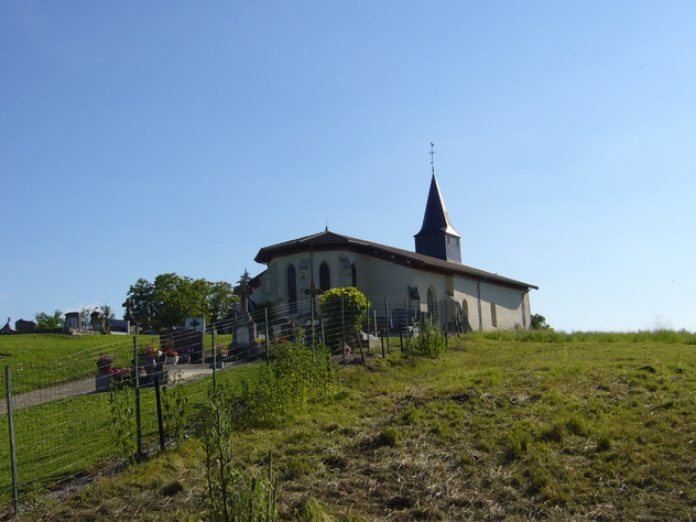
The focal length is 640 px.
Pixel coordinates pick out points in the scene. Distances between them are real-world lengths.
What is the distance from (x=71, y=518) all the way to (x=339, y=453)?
288 centimetres

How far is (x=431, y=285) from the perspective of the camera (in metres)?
32.7

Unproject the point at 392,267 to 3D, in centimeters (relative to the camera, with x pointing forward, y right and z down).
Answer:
(3174, 220, 31)

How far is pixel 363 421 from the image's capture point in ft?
29.5

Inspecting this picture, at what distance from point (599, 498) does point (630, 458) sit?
121 centimetres

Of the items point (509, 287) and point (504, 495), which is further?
point (509, 287)

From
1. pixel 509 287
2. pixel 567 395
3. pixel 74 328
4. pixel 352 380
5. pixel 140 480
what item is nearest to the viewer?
pixel 140 480

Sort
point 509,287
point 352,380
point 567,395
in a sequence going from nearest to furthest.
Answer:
point 567,395 → point 352,380 → point 509,287

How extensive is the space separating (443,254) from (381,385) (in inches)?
1193

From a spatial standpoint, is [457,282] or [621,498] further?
[457,282]

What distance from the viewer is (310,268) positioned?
3174cm

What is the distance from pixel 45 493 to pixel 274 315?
60.7 feet

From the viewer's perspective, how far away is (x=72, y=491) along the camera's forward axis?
6.83m

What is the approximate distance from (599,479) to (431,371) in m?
8.29

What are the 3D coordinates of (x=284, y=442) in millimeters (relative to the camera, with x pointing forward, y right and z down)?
(8033, -788, 2257)

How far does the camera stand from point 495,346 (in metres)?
21.5

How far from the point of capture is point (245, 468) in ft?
22.7

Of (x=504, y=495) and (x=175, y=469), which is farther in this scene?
(x=175, y=469)

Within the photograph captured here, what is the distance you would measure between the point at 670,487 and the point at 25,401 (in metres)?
13.0

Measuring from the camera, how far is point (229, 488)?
5050 millimetres

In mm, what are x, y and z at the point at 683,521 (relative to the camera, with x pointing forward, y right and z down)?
(5236, 2712, 2109)

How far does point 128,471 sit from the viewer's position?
7183 millimetres

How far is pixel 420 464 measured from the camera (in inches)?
271
